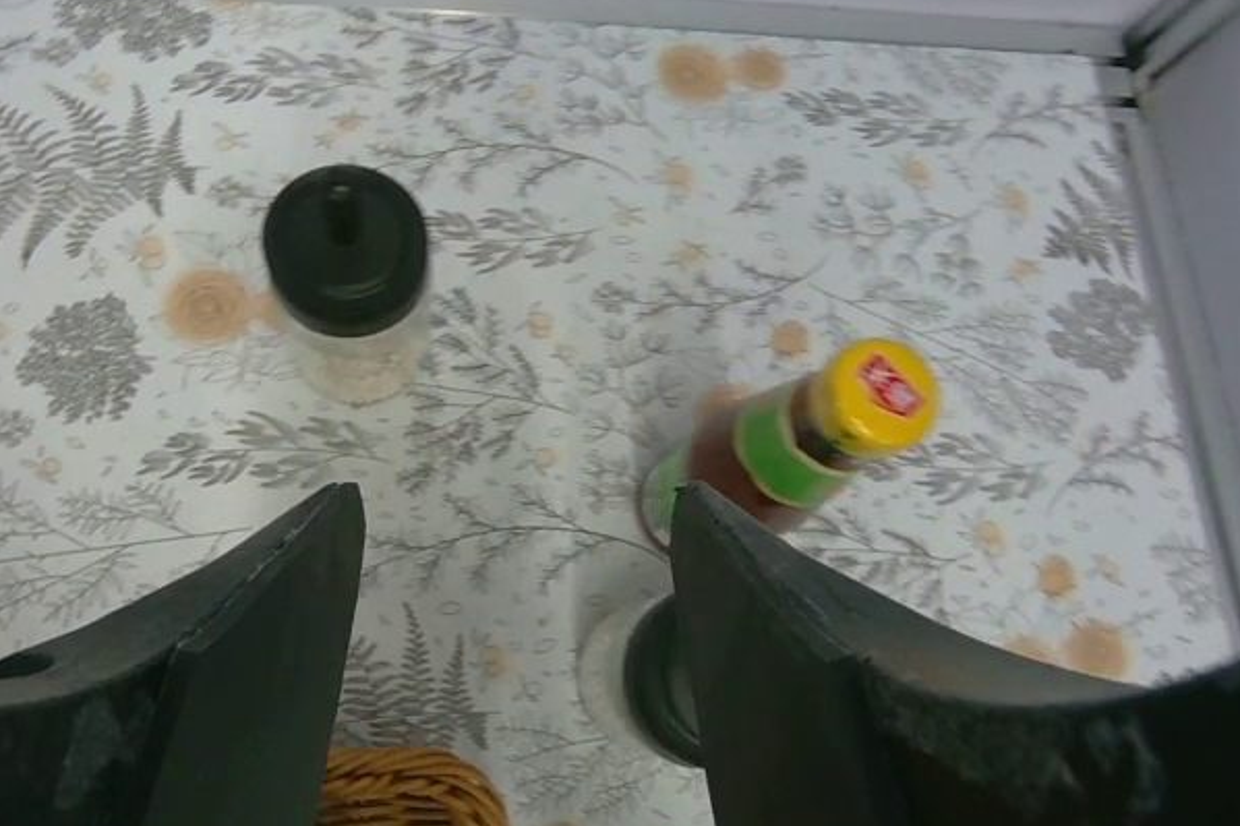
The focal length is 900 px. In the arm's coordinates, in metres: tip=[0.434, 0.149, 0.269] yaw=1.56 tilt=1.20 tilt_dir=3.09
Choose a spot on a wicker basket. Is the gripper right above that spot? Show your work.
Wicker basket: pixel (415, 822)
Spot straight below the gripper: (459, 624)
Offset right in the image ≈ -0.017 m
Offset up in the image ≈ -0.080 m
Image right, in the arm's axes = (cos(yaw), sin(yaw)) = (cos(1.56), sin(1.56)) = (0.011, 1.000)
Image up, in the arm's axes = (-sin(yaw), cos(yaw)) = (-1.000, 0.011)
Move = offset right × image right + offset up × image up = -0.017 × (0.011, 1.000) + (-0.080) × (-1.000, 0.011) = (0.080, -0.018) m
Target = tip + move = (0.434, 0.149) + (0.080, -0.018) = (0.514, 0.131) m
Distance to move = √(0.080² + (-0.018)²) = 0.082 m
Lined up (within 0.02 m)? 0.082 ≥ 0.02, so no
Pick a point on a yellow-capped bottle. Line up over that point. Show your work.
Yellow-capped bottle: pixel (781, 450)
Spot straight below the gripper: (459, 624)
Offset right in the image ≈ 0.094 m
Offset up in the image ≈ 0.041 m
Image right, in the arm's axes = (cos(yaw), sin(yaw)) = (cos(1.56), sin(1.56)) = (0.011, 1.000)
Image up, in the arm's axes = (-sin(yaw), cos(yaw)) = (-1.000, 0.011)
Move = offset right × image right + offset up × image up = 0.094 × (0.011, 1.000) + 0.041 × (-1.000, 0.011) = (-0.040, 0.094) m
Target = tip + move = (0.434, 0.149) + (-0.040, 0.094) = (0.394, 0.243) m
Distance to move = √((-0.040)² + 0.094²) = 0.102 m
Already lined up (within 0.02 m)? 0.102 ≥ 0.02, so no
